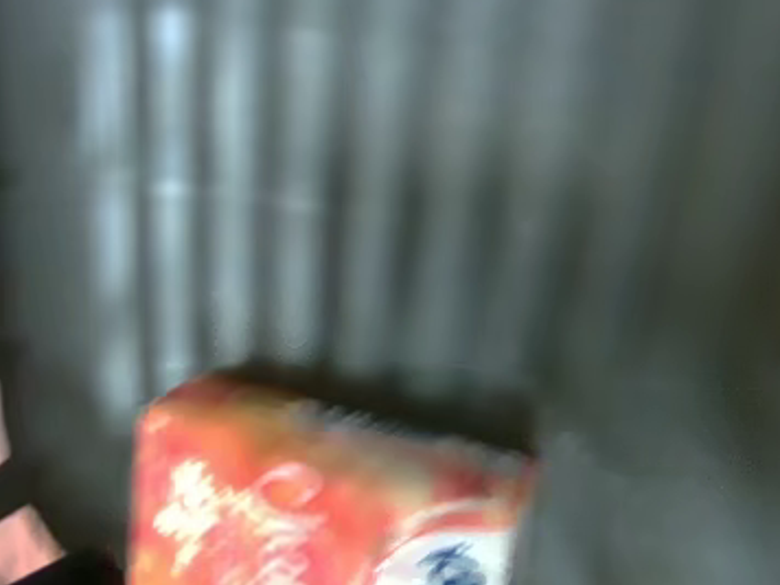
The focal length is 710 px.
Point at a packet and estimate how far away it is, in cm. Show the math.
Position in the image: (329, 513)
Edges: (131, 516), (509, 583)
Apparent size = √((509 - 131)² + (583 - 516)²) = 384 px
Actual size ≈ 7.3 cm
Distance from the camera = focal length · actual size / apparent size = 710 · 7.3 / 384 = 13.5 cm
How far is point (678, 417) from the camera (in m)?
0.138
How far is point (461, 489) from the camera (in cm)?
12.5
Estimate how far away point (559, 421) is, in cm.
14.2
